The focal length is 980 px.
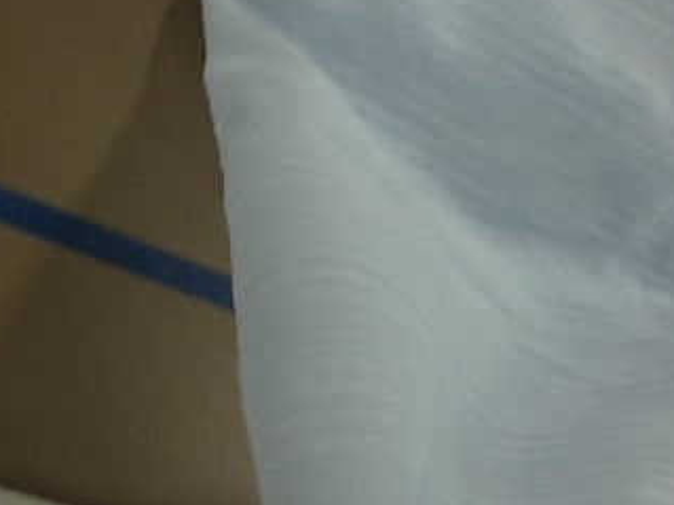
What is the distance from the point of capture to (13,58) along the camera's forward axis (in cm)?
26.6

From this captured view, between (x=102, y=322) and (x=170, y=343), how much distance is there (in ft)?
0.070

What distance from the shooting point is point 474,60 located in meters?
0.259

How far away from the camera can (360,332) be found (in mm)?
207

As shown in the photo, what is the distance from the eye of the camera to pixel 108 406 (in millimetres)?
302

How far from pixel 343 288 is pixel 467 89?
8.2 cm

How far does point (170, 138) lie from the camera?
27.9cm

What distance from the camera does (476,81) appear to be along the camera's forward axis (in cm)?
26.3

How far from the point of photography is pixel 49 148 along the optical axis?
0.904ft

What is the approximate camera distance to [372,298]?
0.218m

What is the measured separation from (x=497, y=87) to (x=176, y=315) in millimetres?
116

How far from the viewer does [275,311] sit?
0.680 feet

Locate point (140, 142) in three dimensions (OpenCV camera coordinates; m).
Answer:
(-0.056, -0.031, 0.279)

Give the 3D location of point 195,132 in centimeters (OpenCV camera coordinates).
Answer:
(-4.1, -3.4, 27.9)

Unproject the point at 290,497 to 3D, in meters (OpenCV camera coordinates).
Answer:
(-0.009, 0.045, 0.185)
